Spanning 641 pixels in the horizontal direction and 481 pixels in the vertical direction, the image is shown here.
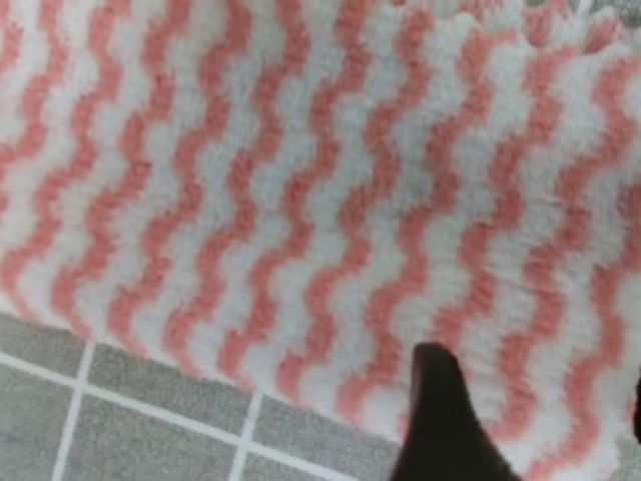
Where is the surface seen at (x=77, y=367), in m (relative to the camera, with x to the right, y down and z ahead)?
(-0.066, 0.031, 0.175)

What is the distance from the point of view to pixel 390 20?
0.156 metres

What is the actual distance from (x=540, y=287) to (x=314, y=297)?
2.16 inches

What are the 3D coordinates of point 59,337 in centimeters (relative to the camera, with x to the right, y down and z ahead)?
(-7.1, 2.3, 17.6)

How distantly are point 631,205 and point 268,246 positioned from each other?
90mm

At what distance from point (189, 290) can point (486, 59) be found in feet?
0.314

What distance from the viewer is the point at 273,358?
15.8 cm

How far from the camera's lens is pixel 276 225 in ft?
0.535

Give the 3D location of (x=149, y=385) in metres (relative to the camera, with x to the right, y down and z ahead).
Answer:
(-0.045, 0.036, 0.172)

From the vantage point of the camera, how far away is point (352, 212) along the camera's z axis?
16.0 cm

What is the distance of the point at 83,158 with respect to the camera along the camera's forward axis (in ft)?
0.562

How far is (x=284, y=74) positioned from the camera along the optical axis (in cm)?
16.1

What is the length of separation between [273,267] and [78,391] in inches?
2.69

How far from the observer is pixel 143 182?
0.168m

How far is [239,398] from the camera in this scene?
169 millimetres

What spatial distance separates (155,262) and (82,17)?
70 millimetres

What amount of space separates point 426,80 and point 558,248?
0.053m

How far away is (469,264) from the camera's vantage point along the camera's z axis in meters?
0.153

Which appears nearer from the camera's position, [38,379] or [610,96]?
[610,96]

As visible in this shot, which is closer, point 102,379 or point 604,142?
point 604,142
